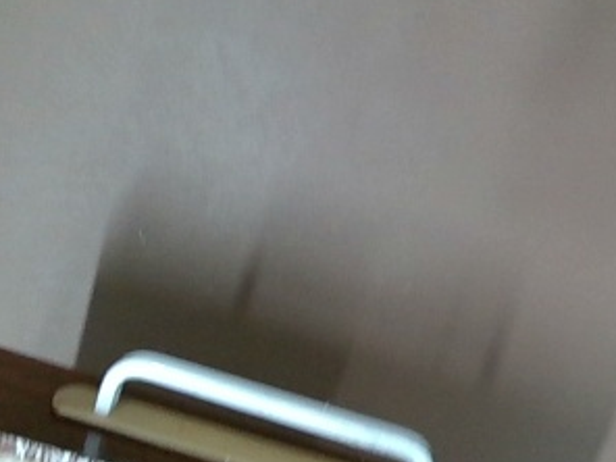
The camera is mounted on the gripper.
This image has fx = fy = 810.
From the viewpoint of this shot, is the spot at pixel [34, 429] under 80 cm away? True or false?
true
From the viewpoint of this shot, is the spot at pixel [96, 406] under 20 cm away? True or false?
false
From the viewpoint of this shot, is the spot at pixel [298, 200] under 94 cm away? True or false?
true
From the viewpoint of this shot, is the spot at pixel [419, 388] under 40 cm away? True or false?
false
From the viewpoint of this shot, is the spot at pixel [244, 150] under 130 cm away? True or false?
true
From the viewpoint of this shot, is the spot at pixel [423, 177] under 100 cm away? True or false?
true
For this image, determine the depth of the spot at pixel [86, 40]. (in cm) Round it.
52
